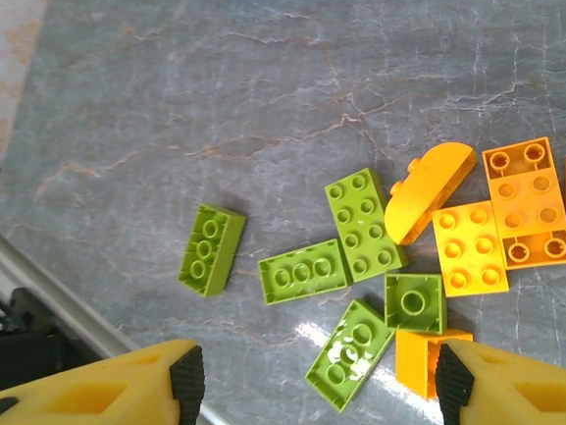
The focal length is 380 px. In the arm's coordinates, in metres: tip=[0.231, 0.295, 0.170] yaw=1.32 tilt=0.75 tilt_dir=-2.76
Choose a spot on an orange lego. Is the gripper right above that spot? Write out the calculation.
Orange lego: pixel (437, 175)
Going straight down, the gripper lands at: (437, 302)
Error right in the image ~ 0.005 m
Error up in the image ~ 0.067 m
Image right, in the arm's axes = (cos(yaw), sin(yaw)) = (cos(1.32), sin(1.32)) = (0.248, 0.969)
Image up, in the arm's axes = (-sin(yaw), cos(yaw)) = (-0.969, 0.248)
Move = error right * image right + error up * image up = 0.005 * (0.248, 0.969) + 0.067 * (-0.969, 0.248) = (-0.064, 0.021) m
Target = tip + move = (0.231, 0.295) + (-0.064, 0.021) = (0.167, 0.316) m
Distance to move = sqrt((-0.064)**2 + 0.021**2) = 0.067 m
Lined up (within 0.02 m)? 0.067 >= 0.02, so no
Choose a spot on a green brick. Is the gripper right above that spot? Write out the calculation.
Green brick: pixel (356, 345)
Going straight down, the gripper lands at: (437, 302)
Error right in the image ~ -0.052 m
Error up in the image ~ -0.030 m
Image right, in the arm's axes = (cos(yaw), sin(yaw)) = (cos(1.32), sin(1.32)) = (0.248, 0.969)
Image up, in the arm's axes = (-sin(yaw), cos(yaw)) = (-0.969, 0.248)
Move = error right * image right + error up * image up = -0.052 * (0.248, 0.969) + (-0.030) * (-0.969, 0.248) = (0.016, -0.058) m
Target = tip + move = (0.231, 0.295) + (0.016, -0.058) = (0.247, 0.237) m
Distance to move = sqrt(0.016**2 + (-0.058)**2) = 0.060 m
Lined up (within 0.02 m)? 0.060 >= 0.02, so no
